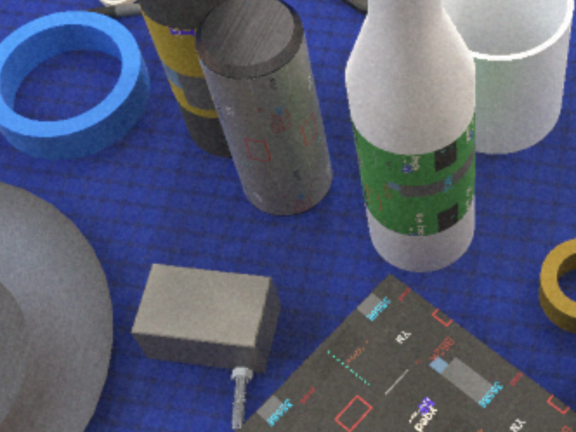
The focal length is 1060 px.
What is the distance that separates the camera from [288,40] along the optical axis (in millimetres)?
509

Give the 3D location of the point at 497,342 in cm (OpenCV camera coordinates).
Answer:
(11.2, 6.8, 55.6)

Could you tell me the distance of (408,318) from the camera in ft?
1.651

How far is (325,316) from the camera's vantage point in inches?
22.82

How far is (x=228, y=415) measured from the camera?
0.558 metres

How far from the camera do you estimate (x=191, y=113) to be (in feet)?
2.025

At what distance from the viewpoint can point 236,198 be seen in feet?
2.062

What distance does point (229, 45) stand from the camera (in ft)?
1.682

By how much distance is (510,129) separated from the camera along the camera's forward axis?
0.597 m

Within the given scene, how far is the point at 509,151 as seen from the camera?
24.26 inches
